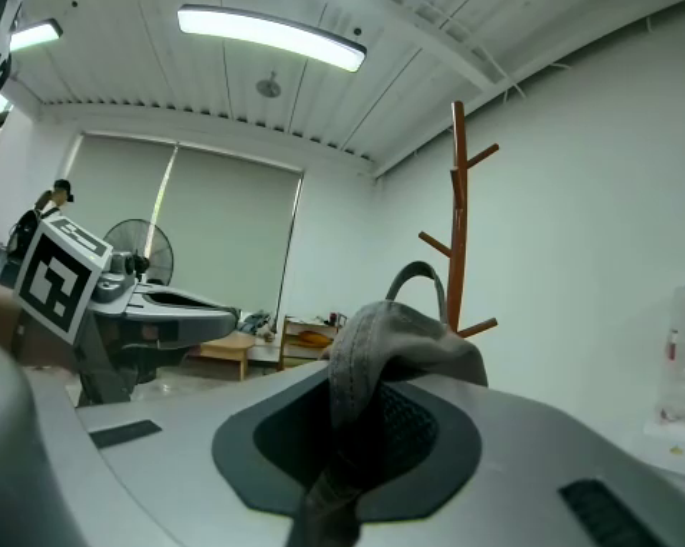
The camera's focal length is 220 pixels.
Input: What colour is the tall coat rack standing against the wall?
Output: Brown
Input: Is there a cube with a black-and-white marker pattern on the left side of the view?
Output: Yes, a cube with black-and-white markers is on the left.
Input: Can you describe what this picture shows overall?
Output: A wide-angle view from a grey device shows a grey fabric item held in front of it, in a white room with a wooden coat rack, covered windows, a large fan and a marker cube on similar equipment.
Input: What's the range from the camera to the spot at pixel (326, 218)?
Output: roughly 269 cm
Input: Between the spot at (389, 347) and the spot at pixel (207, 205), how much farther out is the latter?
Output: roughly 220 cm
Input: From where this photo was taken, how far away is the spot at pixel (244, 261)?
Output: roughly 248 cm
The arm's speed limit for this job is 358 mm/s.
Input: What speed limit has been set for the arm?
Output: 358 mm/s
